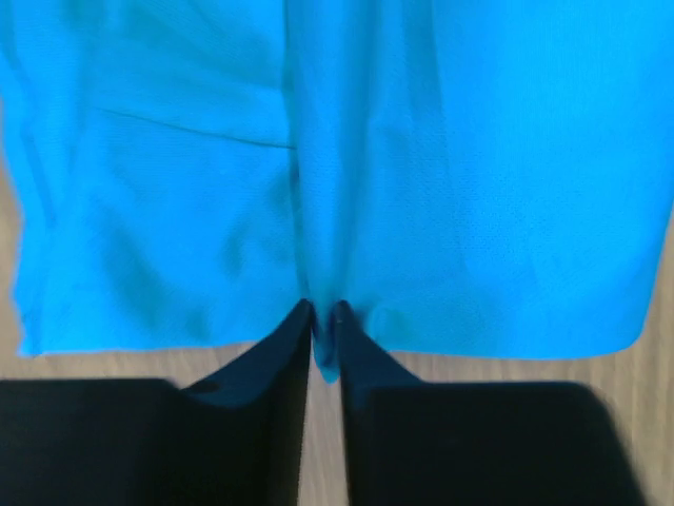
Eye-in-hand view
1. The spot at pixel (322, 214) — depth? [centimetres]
15.8 centimeters
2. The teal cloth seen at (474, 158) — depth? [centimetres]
15.9 centimeters
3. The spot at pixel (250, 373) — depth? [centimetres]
8.3 centimeters
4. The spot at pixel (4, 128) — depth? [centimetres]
15.8 centimeters
